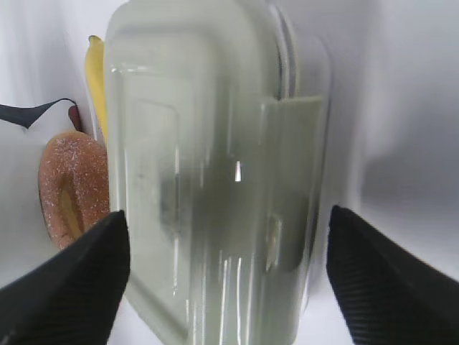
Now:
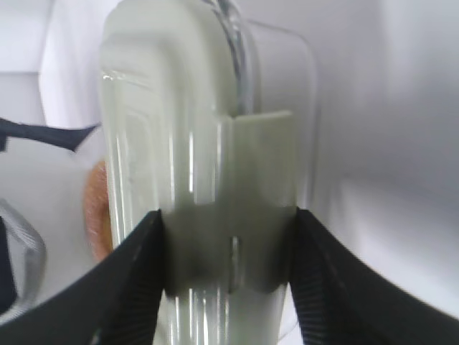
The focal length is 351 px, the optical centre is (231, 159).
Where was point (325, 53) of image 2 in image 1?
[293, 17]
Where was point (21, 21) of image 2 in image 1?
out of view
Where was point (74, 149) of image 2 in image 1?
[27, 126]
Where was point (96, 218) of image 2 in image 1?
[54, 191]
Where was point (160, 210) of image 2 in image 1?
moved
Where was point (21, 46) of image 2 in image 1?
out of view
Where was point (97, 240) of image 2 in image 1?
[55, 213]
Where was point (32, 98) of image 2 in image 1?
out of view
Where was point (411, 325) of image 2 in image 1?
on the gripper
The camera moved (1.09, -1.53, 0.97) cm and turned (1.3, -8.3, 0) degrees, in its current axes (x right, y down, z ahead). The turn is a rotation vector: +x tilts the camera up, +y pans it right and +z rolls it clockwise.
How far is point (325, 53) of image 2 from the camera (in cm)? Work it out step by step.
Same point in image 1: (293, 17)
Lens distortion: small
Corrected for the turn = (293, 17) rotated by (-1.3, 8.3, 0) degrees = (346, 21)
Parallax in y = 21 - 53 = -32 px
Pixels from centre = 21 - 159 = -138 px
Depth = (focal length * move down - pixels from centre * move ahead) / parallax = (351 * (-1.53) - (-138) * 0.97) / (-32) = (-537.03 - (-133.86)) / (-32) = -403.17 / (-32) = 12.6 cm
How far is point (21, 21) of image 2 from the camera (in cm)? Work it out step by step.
Same point in image 1: out of view, so can't triangulate
Depth ≈ 67.4 cm
